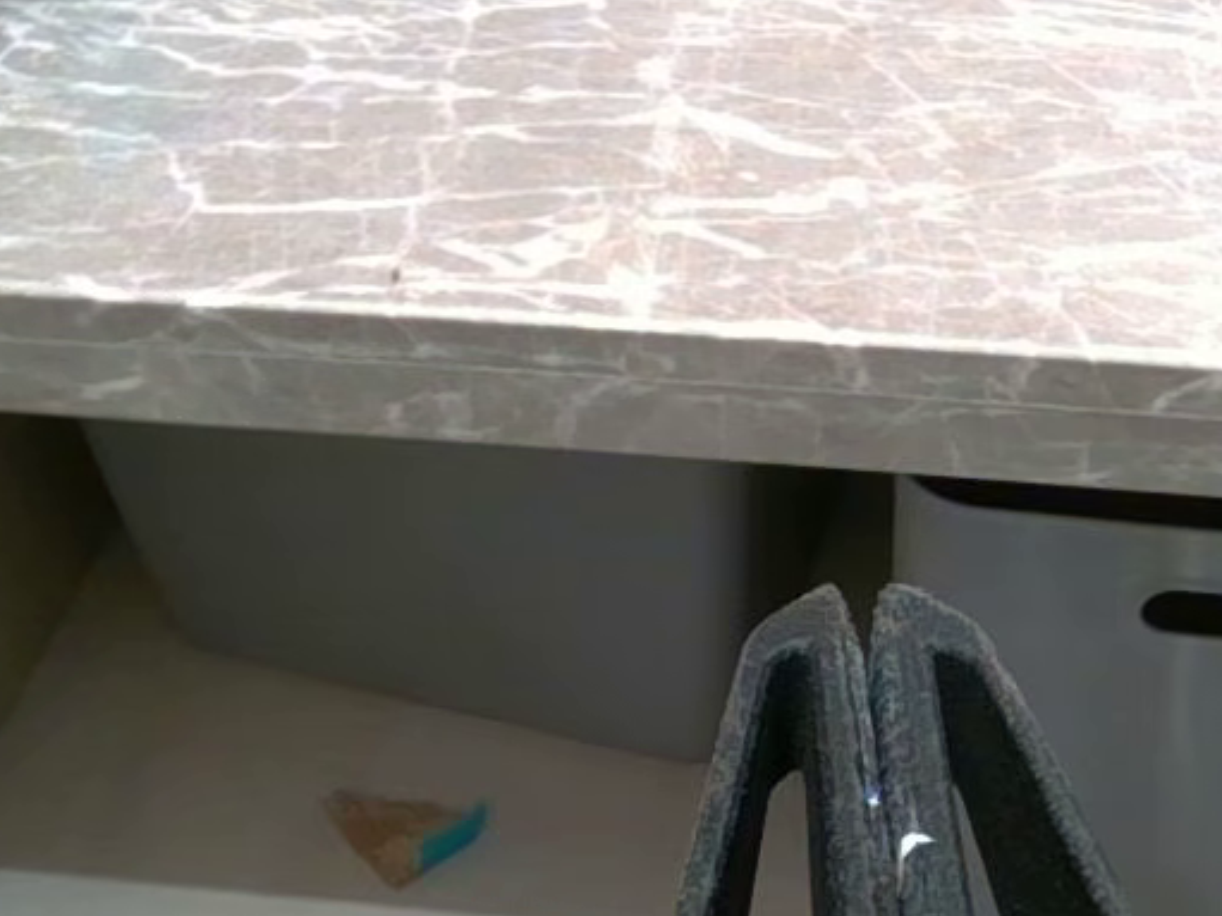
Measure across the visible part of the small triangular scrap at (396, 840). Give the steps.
Physical span: about 6.6 cm
Edge pixels: (337, 834), (465, 848)
Span in pixels = sqrt((465 - 337)^2 + (848 - 834)^2) = 129 px
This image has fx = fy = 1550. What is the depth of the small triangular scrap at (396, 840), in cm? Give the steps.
Distance = focal length * physical span / span in pixels = 1550 * 6.6 / 129 = 79.3 cm
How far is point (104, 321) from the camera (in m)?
0.358
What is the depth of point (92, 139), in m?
0.400
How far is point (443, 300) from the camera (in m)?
0.350
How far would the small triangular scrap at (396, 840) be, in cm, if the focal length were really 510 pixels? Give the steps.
Distance = focal length * physical span / span in pixels = 510 * 6.6 / 129 = 26.1 cm
